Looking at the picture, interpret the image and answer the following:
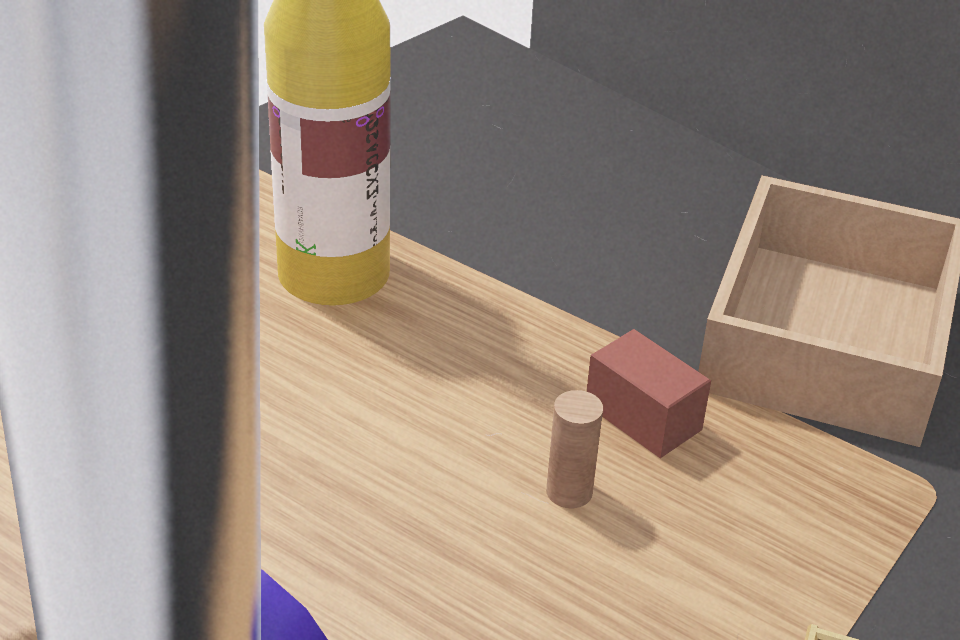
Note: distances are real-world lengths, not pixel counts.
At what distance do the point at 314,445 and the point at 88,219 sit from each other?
0.515 metres

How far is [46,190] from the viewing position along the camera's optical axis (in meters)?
0.379

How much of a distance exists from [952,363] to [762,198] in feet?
0.537

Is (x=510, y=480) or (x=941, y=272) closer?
(x=510, y=480)

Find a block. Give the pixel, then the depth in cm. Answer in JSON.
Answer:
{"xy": [648, 392], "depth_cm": 87.5}

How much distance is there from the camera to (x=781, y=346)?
900 mm

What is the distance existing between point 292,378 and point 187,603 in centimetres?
44.5

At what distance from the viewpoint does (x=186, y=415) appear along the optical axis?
0.440 metres

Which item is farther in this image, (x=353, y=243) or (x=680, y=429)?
(x=353, y=243)

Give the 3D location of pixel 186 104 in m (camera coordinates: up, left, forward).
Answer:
(0.053, 0.073, 0.372)

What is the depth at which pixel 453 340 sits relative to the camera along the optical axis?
38.20 inches

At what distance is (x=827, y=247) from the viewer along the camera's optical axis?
40.87 inches

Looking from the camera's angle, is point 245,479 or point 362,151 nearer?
point 245,479

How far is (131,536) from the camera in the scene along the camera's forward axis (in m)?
0.465

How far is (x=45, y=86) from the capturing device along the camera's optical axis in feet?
1.174

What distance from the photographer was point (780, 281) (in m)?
1.028

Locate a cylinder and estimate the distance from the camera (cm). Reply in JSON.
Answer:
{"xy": [574, 448], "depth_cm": 82.9}

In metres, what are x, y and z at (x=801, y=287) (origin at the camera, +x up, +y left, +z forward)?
(0.022, -0.219, 1.024)

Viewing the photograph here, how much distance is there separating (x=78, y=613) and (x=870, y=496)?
52.4cm
